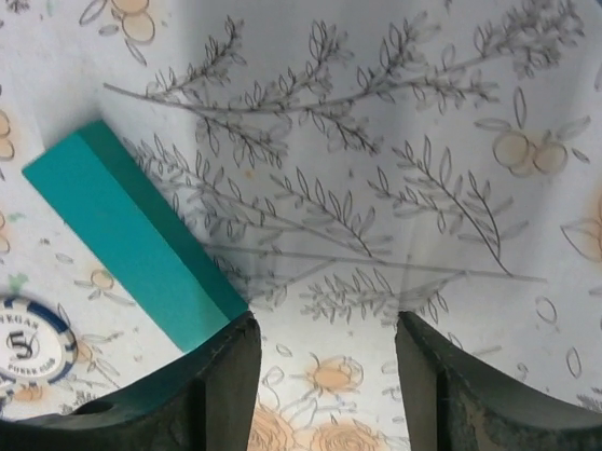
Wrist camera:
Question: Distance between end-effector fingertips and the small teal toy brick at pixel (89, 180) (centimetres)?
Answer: 8.1

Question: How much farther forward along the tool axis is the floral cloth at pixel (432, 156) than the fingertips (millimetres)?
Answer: 22

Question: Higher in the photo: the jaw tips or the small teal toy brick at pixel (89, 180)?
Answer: the small teal toy brick at pixel (89, 180)

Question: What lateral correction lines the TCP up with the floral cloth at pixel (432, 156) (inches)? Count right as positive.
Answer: +1.1

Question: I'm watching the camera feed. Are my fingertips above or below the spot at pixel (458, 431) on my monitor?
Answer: above

